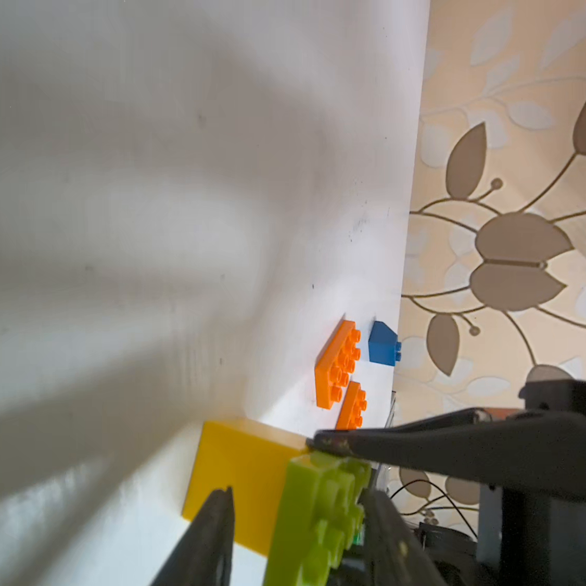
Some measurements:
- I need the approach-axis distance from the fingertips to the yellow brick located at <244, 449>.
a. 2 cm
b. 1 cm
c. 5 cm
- a.
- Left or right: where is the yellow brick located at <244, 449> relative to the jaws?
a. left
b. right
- a.
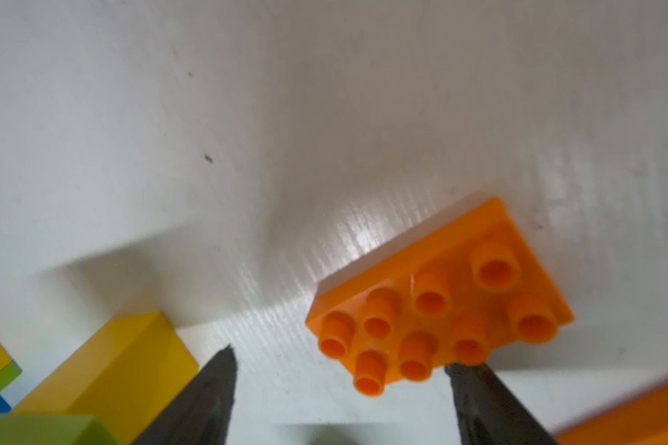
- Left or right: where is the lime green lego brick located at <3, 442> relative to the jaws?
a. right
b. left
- b.
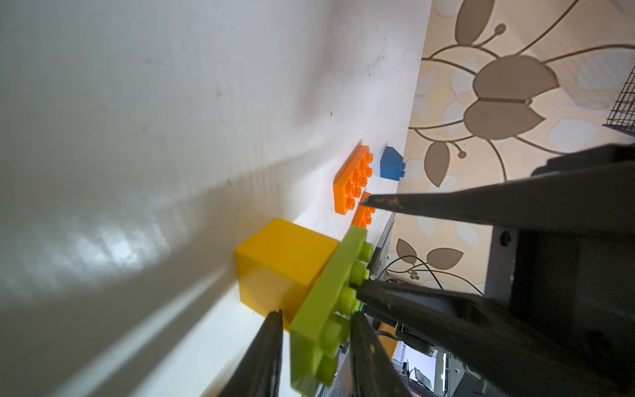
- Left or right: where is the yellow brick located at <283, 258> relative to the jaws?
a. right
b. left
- b.
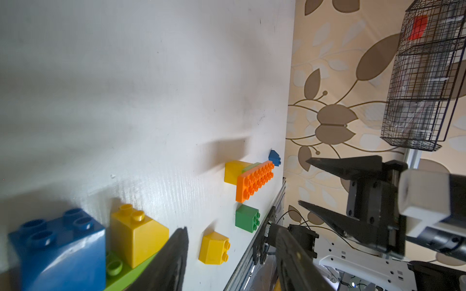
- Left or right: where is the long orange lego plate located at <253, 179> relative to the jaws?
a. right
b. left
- a.
